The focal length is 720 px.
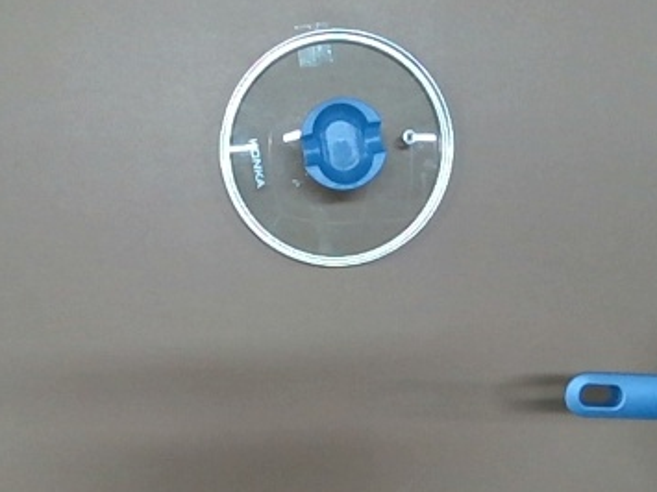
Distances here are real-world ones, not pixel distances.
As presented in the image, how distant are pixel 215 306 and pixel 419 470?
0.674 ft

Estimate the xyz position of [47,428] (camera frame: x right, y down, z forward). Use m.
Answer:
(-0.219, 0.142, 0.532)

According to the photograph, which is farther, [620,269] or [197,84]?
[620,269]

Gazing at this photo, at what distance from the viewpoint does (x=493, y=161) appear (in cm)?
55.0

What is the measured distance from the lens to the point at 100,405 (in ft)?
1.754

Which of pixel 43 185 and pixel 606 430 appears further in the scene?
pixel 606 430

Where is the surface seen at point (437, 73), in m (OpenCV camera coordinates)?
(0.078, -0.125, 0.542)

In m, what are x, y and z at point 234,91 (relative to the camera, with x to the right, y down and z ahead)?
(-0.070, -0.112, 0.530)

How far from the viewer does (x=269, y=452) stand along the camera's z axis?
0.548 meters

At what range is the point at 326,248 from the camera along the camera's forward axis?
54.3 centimetres

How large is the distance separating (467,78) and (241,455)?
33.2cm

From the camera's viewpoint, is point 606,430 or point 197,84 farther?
point 606,430

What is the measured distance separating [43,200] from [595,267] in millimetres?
419

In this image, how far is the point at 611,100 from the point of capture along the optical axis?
55.5 cm

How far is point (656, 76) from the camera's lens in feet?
1.825

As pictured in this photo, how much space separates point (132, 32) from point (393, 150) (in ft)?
0.685

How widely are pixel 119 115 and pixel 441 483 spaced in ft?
1.229

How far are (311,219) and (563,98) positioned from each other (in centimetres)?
20.5

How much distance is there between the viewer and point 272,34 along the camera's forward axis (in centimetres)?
53.0

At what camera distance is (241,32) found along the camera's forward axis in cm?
52.8

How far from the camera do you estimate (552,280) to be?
0.560 meters
